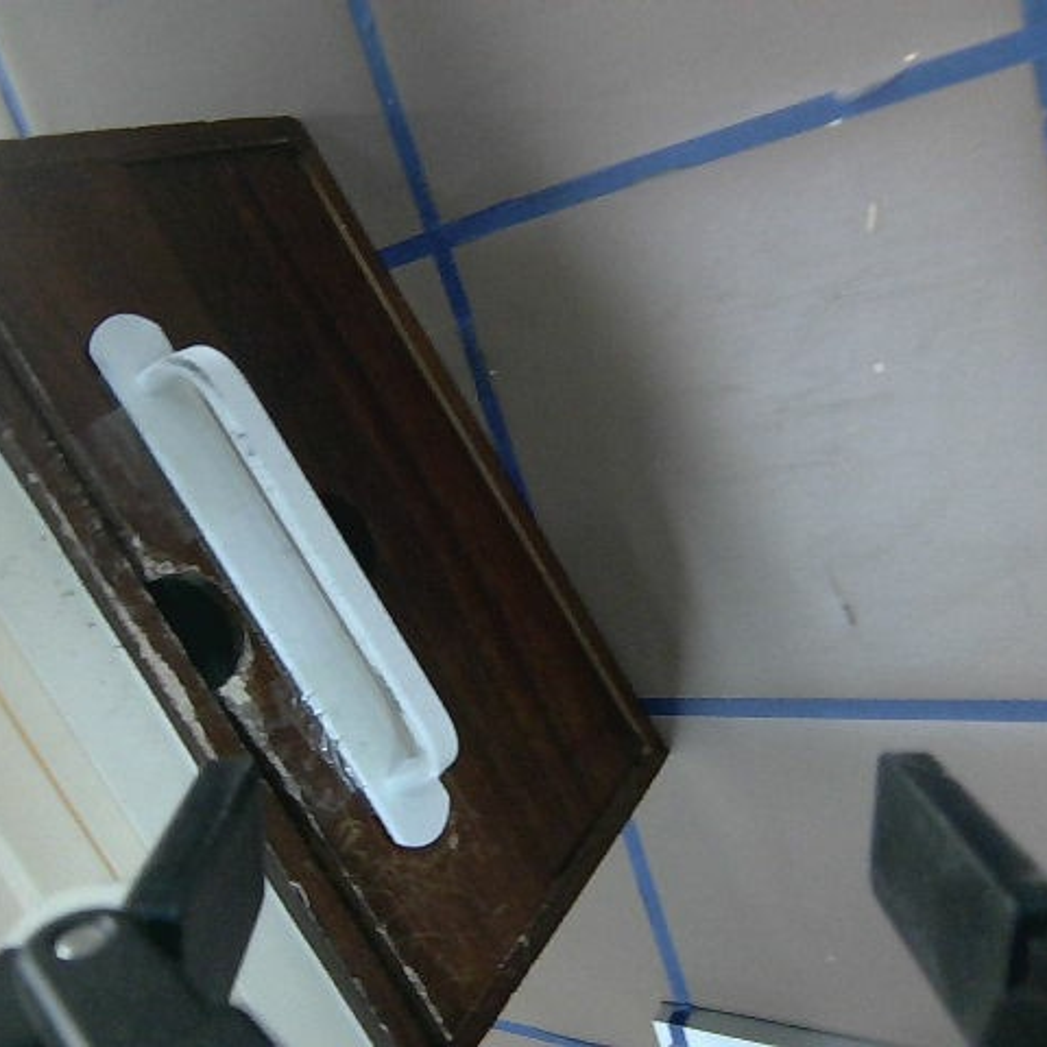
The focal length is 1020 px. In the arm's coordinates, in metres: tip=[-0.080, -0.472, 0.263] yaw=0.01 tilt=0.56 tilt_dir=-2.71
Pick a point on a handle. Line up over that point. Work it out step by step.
Handle: at (217, 446)
Going straight down, the gripper lands at: (908, 357)
Gap right in the image ~ -0.180 m
Gap up in the image ~ -0.011 m
Image right, in the arm's axes = (cos(yaw), sin(yaw)) = (cos(0.01), sin(0.01)) = (1.000, 0.010)
Image up, in the arm's axes = (-sin(yaw), cos(yaw)) = (-0.010, 1.000)
Move = gap right * image right + gap up * image up = -0.180 * (1.000, 0.010) + (-0.011) * (-0.010, 1.000) = (-0.180, -0.013) m
New position = tip + move = (-0.080, -0.472) + (-0.180, -0.013) = (-0.260, -0.485) m
Distance to move = sqrt((-0.180)**2 + (-0.013)**2) = 0.180 m
Lined up before the move (within 0.02 m)? 0.180 >= 0.02, so no
